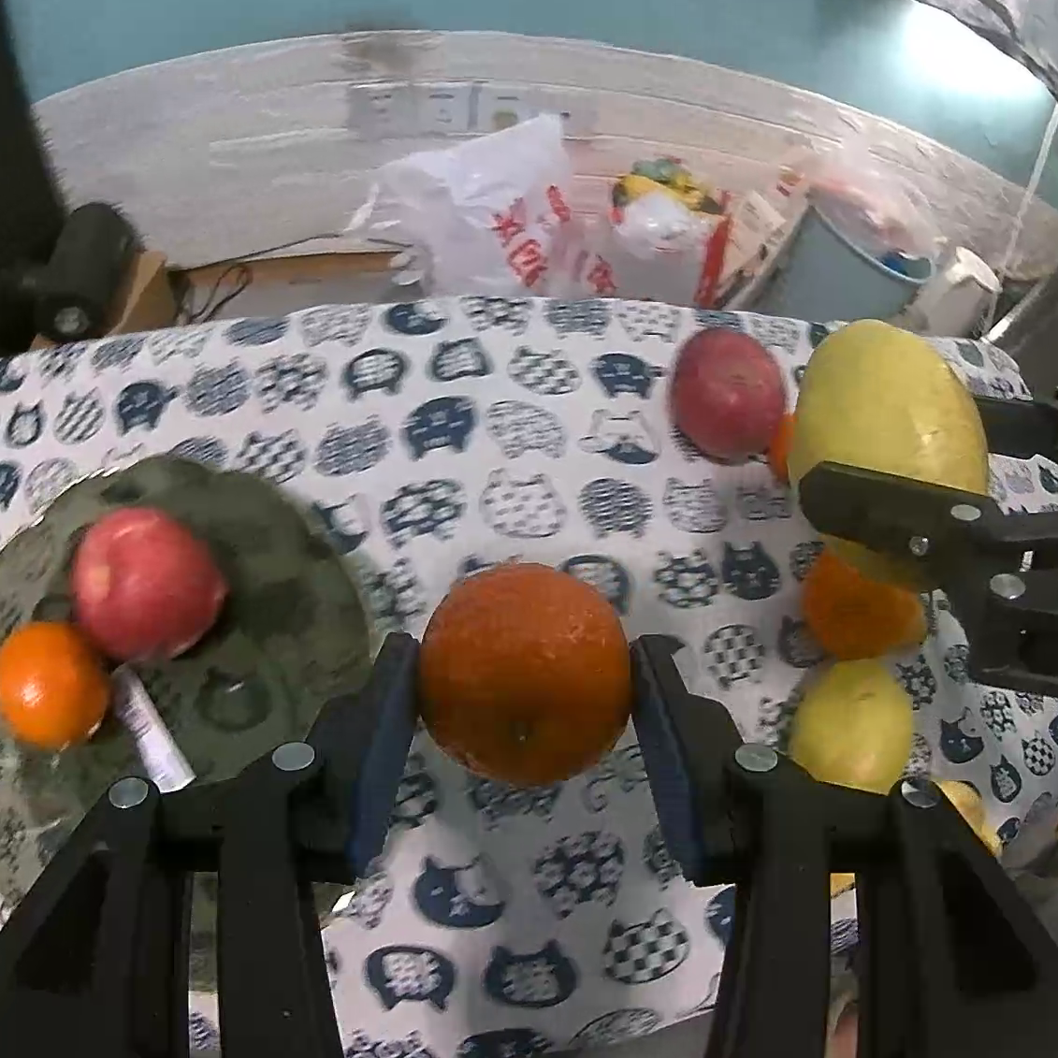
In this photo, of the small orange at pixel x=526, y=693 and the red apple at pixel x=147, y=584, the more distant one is the red apple.
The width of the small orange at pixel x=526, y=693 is 41 mm.
